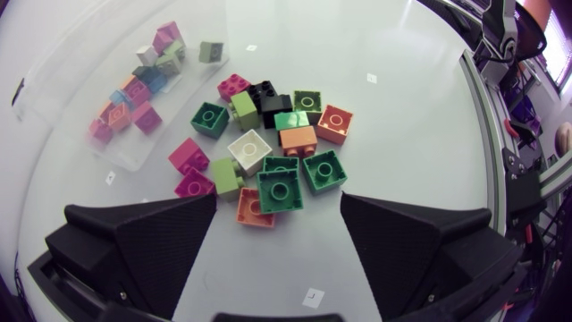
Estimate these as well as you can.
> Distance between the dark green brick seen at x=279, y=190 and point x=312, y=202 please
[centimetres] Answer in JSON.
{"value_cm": 4.7}
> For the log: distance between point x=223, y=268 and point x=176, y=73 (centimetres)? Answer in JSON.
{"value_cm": 21.9}
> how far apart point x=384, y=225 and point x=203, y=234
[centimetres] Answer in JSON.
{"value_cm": 8.0}
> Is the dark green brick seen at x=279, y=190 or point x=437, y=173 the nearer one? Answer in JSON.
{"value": "dark green brick seen at x=279, y=190"}
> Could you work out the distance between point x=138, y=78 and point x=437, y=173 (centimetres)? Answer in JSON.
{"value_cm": 34.9}
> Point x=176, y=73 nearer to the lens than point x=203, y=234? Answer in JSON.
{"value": false}
